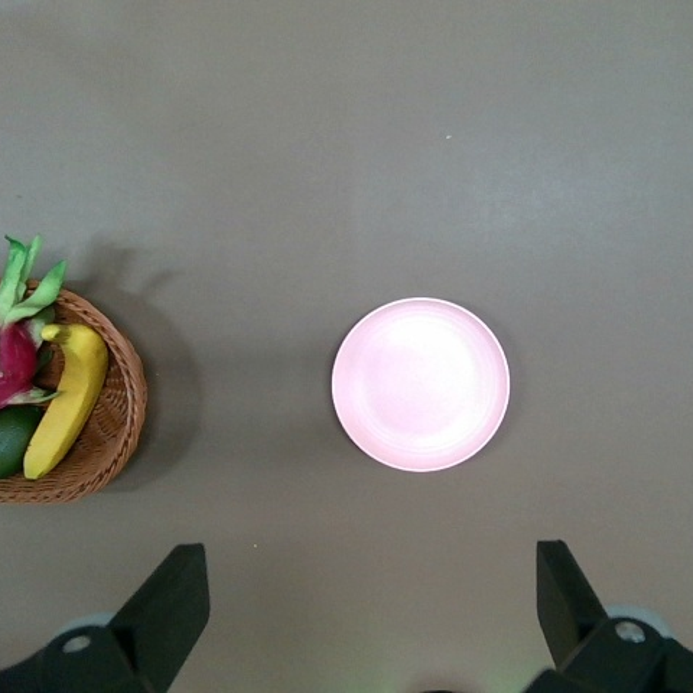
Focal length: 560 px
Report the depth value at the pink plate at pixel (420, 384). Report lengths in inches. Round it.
25 inches
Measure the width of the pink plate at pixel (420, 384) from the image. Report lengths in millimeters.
198 millimeters
